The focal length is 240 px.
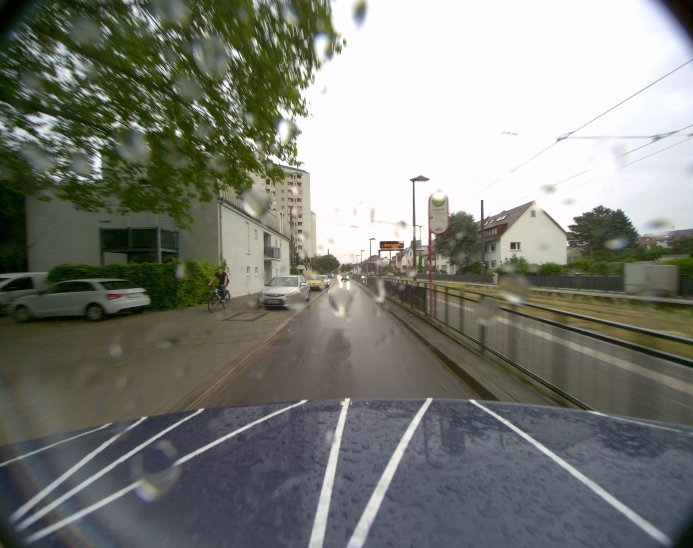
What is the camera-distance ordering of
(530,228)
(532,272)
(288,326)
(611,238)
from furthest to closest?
(611,238) → (530,228) → (532,272) → (288,326)

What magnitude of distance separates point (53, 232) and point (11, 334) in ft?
31.5

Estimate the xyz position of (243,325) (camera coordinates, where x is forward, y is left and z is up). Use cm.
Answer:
(769, 330, -154)

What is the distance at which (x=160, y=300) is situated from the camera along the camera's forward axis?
33.9ft

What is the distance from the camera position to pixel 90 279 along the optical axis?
1026 cm

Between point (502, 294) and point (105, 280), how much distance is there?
839 inches

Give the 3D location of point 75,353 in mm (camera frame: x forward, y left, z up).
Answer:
(5192, 5817, -1631)

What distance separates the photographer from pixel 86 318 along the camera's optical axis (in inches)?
310

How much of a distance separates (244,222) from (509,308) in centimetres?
1639

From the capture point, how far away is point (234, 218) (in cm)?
1549

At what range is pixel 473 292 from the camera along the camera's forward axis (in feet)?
60.3

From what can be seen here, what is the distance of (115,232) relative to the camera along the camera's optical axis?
468 inches

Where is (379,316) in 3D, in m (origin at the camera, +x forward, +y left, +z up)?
(9.25, -1.20, -1.50)

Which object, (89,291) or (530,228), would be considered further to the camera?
(530,228)

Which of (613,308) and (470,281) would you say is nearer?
(613,308)

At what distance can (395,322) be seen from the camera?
8.02 m

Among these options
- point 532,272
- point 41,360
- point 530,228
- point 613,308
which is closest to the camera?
point 41,360

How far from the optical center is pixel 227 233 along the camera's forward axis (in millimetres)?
14497

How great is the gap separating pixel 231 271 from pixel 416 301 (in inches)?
466

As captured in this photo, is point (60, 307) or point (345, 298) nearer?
point (60, 307)

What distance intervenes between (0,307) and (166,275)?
20.3 feet

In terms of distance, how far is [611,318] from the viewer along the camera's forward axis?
8.17 meters

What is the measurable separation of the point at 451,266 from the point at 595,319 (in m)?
51.1
